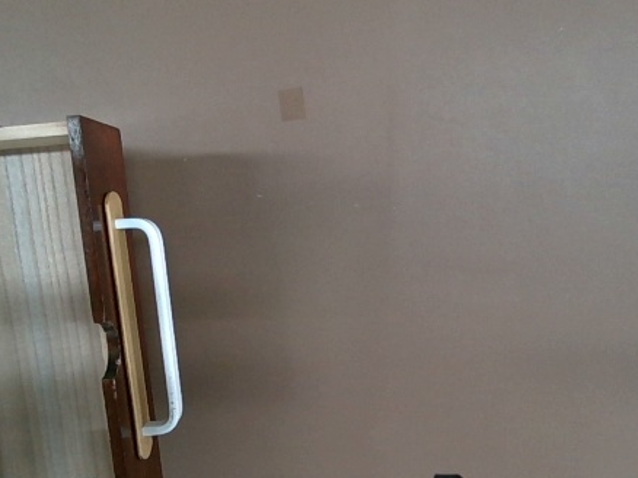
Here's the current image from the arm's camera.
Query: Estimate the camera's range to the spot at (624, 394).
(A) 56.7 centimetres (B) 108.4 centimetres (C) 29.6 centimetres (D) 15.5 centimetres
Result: (A)
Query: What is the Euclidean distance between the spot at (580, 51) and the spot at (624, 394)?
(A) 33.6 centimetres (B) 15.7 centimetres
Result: (A)
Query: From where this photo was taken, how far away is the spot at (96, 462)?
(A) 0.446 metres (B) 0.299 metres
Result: (A)
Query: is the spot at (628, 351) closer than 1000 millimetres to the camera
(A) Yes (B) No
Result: (A)
